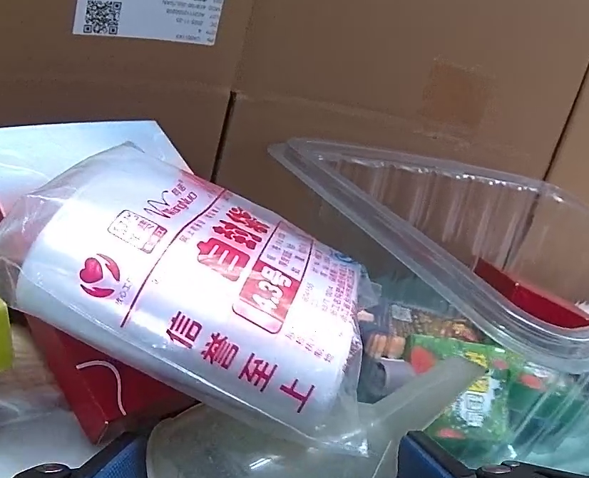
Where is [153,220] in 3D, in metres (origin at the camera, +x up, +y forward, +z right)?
(0.006, 0.147, -0.039)

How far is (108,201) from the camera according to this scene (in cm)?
14.5

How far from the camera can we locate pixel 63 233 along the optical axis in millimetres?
134

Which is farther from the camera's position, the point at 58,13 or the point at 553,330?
the point at 58,13

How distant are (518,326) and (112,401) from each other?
0.140m

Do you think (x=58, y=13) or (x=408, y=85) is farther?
(x=408, y=85)

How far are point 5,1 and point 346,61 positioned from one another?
21.1cm

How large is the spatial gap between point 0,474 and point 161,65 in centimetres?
23.0

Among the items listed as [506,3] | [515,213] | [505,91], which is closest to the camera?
[506,3]

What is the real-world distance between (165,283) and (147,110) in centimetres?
18.9

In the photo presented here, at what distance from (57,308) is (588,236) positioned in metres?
0.453

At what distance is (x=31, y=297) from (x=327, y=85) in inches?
10.10

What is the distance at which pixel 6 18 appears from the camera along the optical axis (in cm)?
23.4

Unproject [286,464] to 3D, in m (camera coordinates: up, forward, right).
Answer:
(-0.054, 0.120, -0.002)

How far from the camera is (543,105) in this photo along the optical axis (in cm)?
43.9

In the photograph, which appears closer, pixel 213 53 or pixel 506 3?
pixel 213 53

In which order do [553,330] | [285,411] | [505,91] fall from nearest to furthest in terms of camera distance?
[285,411] → [553,330] → [505,91]

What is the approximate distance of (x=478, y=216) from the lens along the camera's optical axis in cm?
43.5

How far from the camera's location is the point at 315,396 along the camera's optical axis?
0.411 feet

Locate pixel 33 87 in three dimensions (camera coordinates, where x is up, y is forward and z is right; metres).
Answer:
(0.087, 0.259, -0.139)

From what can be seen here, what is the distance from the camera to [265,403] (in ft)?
0.403

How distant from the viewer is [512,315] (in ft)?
0.603

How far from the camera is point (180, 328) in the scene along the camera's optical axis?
134 millimetres
